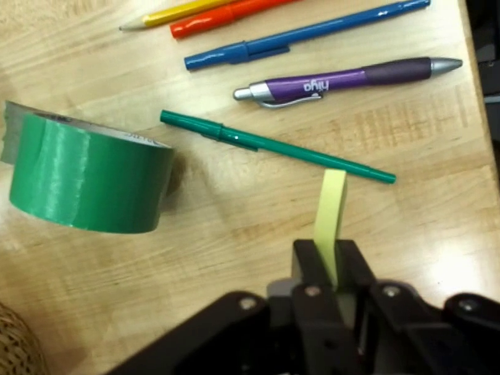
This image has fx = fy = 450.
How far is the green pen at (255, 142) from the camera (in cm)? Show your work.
Real size ≈ 15.4 cm
Endpoints: (160, 115), (394, 182)
Apparent size = √((394 − 160)² + (182 − 115)²) = 243 px
Distance = focal length × real size / apparent size = 450 × 15.4 / 243 = 28.5 cm
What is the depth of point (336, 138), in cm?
29.0
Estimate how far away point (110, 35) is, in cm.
28.7
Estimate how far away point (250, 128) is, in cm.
29.2
